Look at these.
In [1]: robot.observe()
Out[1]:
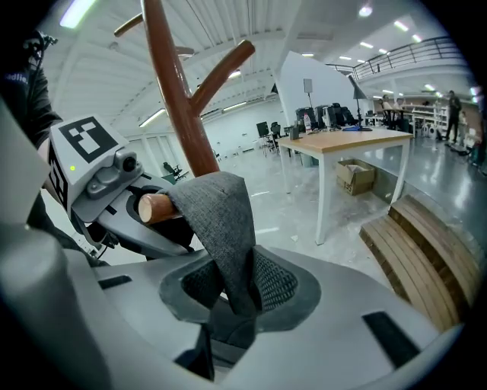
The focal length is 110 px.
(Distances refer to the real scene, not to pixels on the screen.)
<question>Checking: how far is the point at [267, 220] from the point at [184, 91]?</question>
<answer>Roughly 130 cm</answer>
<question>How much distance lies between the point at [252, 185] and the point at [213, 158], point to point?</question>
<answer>Roughly 217 cm</answer>
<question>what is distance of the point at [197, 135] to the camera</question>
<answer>Roughly 11 cm</answer>
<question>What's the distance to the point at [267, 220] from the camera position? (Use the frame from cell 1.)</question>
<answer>Roughly 127 cm</answer>
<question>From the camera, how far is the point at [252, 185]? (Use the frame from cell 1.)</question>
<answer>Roughly 228 cm</answer>
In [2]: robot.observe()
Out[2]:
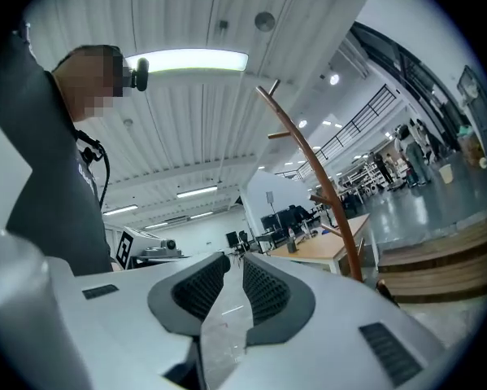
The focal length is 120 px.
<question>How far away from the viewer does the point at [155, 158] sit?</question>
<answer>Roughly 204 cm</answer>
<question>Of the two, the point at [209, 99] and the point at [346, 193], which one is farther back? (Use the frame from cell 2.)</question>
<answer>The point at [346, 193]</answer>
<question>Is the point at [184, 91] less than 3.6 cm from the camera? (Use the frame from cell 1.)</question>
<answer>Nope</answer>
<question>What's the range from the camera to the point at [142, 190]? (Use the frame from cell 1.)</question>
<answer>Roughly 12 cm</answer>
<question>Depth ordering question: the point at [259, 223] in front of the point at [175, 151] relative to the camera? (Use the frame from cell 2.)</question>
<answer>Nope</answer>
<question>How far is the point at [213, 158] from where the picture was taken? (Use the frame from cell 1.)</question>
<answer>Roughly 13 cm</answer>
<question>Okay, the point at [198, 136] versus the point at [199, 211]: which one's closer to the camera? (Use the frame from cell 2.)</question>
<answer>The point at [198, 136]</answer>
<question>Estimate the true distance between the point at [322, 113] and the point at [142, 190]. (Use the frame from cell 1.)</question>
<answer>Roughly 473 cm</answer>
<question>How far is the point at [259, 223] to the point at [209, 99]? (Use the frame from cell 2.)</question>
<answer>Roughly 396 cm</answer>
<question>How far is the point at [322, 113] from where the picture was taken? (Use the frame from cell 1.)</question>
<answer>Roughly 288 cm</answer>
